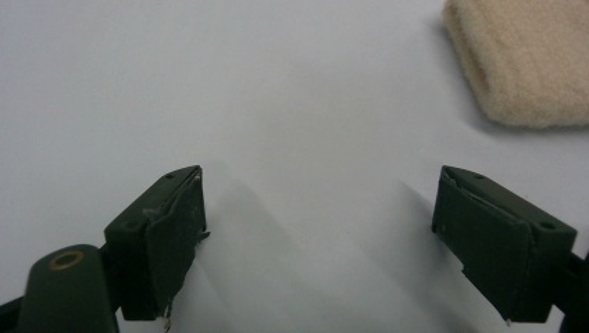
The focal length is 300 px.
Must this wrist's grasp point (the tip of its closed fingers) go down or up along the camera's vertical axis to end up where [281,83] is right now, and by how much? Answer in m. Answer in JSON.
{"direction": "up", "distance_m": 0.043}

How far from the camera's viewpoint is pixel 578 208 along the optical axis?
107mm

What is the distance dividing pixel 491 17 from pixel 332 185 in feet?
0.33

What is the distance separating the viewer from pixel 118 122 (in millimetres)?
127

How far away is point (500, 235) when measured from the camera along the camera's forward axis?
2.46 inches

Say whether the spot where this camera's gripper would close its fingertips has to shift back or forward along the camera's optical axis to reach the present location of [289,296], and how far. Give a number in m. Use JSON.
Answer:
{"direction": "back", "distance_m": 0.019}

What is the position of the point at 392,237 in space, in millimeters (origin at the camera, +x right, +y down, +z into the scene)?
(33, 24, 102)

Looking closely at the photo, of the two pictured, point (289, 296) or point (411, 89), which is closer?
point (289, 296)

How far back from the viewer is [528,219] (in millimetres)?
59

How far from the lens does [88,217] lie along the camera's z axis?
10.7 centimetres

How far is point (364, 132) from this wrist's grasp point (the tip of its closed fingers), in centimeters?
3.0

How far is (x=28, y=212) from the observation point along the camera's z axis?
10.7cm

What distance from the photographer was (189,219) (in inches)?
3.14

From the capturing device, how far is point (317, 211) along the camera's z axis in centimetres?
10.7

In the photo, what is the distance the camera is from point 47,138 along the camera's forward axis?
0.402ft

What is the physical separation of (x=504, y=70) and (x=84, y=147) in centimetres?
16.7

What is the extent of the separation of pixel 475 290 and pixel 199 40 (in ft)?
0.51

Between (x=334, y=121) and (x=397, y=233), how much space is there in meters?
0.05

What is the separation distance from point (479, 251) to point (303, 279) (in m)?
0.05

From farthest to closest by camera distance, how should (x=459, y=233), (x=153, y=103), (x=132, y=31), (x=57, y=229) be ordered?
(x=132, y=31), (x=153, y=103), (x=57, y=229), (x=459, y=233)

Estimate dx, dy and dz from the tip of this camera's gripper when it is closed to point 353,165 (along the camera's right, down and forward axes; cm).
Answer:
(1.4, -0.7, 0.3)

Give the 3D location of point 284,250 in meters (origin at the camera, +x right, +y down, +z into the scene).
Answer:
(-0.003, 0.028, 0.101)

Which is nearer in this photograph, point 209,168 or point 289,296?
point 289,296

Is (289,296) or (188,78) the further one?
(188,78)

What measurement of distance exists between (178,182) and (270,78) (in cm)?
7.6

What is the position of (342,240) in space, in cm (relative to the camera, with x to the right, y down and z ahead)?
(1.6, 2.5, 10.2)

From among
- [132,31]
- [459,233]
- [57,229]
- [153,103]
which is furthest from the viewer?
[132,31]
